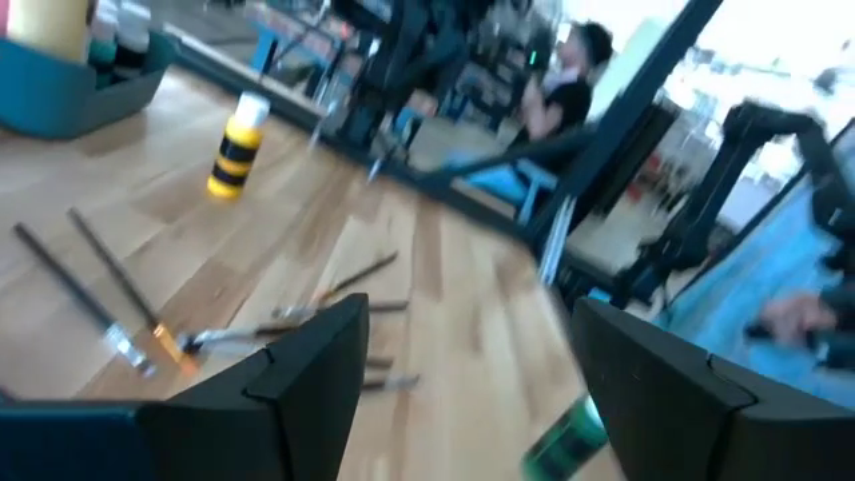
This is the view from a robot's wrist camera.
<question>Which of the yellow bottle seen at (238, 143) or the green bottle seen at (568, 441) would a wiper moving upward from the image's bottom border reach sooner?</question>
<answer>The green bottle.</answer>
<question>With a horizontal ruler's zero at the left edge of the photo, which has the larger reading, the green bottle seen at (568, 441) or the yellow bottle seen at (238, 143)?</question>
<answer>The green bottle.</answer>
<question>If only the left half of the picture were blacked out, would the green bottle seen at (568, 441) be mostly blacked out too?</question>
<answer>No.</answer>
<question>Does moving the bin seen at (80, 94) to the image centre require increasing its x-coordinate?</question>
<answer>Yes.</answer>
